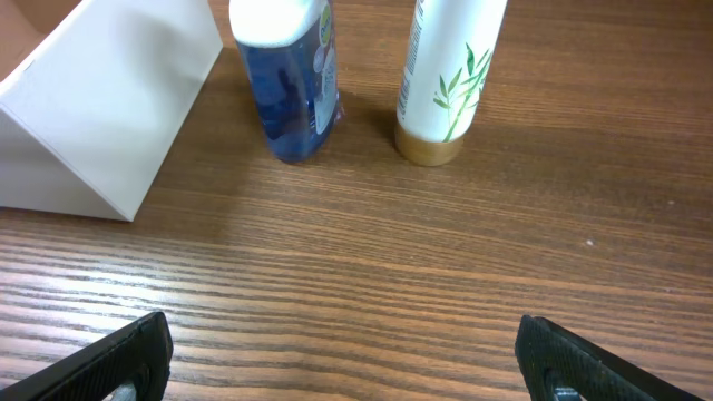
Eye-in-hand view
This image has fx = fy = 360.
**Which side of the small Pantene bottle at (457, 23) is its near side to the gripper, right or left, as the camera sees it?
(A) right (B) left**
B

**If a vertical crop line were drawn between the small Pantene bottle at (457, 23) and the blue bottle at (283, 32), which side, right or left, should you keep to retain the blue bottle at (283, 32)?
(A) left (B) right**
A

